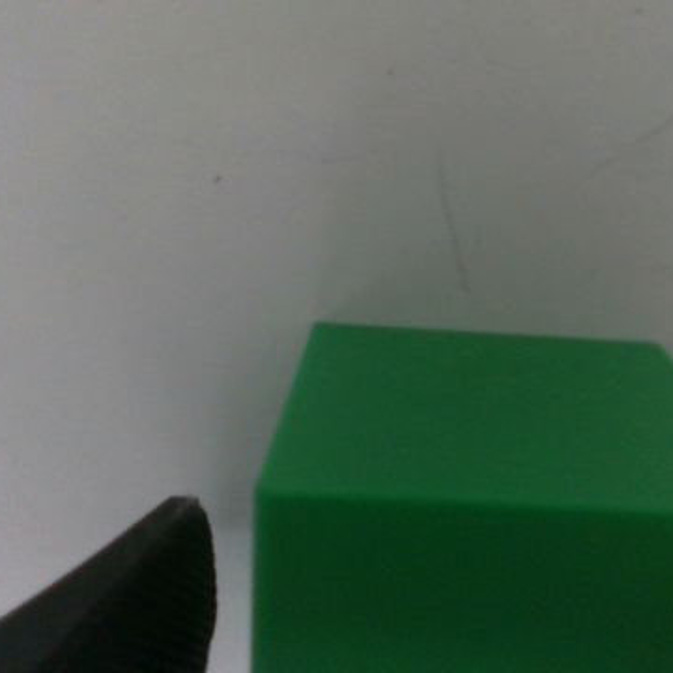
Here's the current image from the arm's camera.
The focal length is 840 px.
Q: How far should you strafe to line up with the green cube? No need to be exact.
A: right 4 mm
Q: Looking at this photo, what's the depth of the green cube?
[A] 17 mm
[B] 83 mm
[C] 38 mm
A: B
Q: What's the image-vertical offset of the green cube from the gripper's line in the wrist camera?
[A] down 26 mm
[B] up 26 mm
A: B
